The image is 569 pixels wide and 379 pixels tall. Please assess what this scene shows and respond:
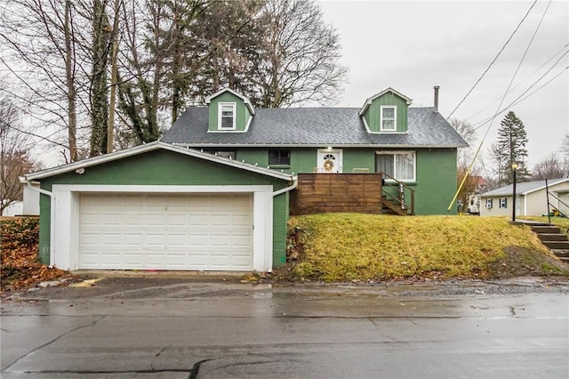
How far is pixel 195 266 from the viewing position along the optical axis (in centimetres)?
1009

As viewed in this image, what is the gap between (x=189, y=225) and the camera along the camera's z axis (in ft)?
33.5

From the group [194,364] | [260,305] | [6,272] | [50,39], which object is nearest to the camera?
[194,364]

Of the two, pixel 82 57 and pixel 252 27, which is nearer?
pixel 82 57

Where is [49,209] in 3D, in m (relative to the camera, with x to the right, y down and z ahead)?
(-6.40, 0.54, 9.84)

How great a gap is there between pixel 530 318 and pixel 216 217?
746 centimetres

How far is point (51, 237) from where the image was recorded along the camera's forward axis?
9711 mm

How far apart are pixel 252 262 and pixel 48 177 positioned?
19.7 ft

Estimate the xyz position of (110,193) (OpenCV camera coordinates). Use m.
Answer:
(-4.89, 0.11, 10.16)

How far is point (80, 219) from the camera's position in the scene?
10.2 m

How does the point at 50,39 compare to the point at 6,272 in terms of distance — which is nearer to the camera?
the point at 6,272

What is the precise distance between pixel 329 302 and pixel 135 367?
403 cm

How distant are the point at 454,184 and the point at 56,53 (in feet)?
57.6

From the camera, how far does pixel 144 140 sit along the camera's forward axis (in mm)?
20500

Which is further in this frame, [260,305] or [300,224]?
[300,224]

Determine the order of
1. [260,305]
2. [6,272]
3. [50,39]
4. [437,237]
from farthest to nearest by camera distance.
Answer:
[50,39] > [437,237] > [6,272] > [260,305]

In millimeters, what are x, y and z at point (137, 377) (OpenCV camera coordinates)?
(-1533, 1958, 3766)

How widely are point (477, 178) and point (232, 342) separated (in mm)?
35106

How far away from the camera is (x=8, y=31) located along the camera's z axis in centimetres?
1262

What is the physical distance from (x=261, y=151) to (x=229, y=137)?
1800 millimetres

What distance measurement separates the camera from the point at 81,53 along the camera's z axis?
1450 cm

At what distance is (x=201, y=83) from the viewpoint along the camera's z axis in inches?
921

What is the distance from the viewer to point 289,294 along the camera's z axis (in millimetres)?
7906
